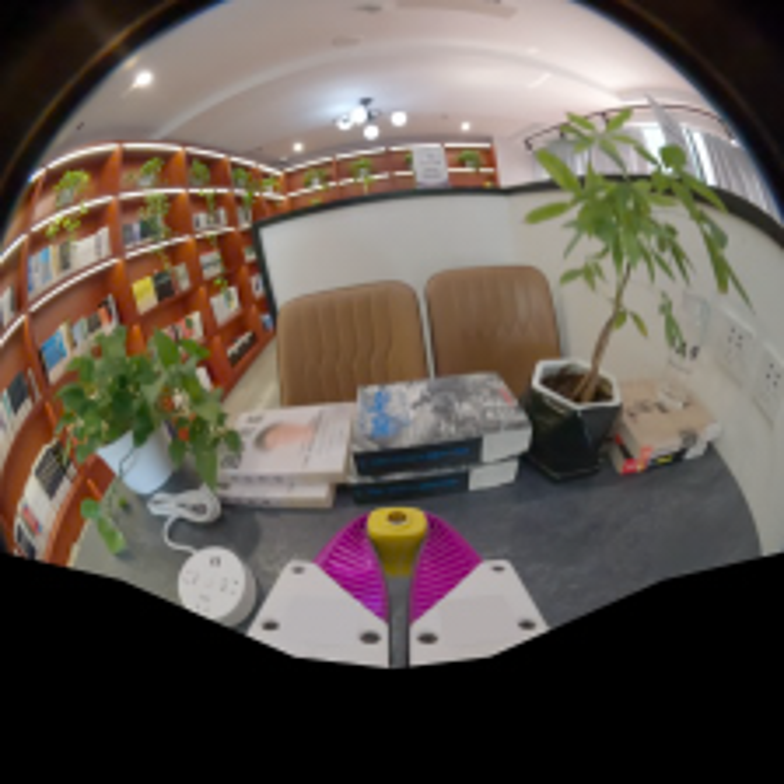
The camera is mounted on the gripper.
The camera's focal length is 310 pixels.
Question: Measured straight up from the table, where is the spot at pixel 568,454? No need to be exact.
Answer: 5 centimeters

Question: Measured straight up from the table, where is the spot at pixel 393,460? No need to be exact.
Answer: 7 centimeters

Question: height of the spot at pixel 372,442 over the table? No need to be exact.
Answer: 8 centimeters

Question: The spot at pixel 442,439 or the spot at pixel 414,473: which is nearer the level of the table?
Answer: the spot at pixel 414,473

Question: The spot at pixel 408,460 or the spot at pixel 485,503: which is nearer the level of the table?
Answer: the spot at pixel 485,503

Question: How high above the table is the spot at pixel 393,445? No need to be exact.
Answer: 8 centimeters

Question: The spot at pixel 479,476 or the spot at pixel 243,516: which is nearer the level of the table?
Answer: the spot at pixel 243,516

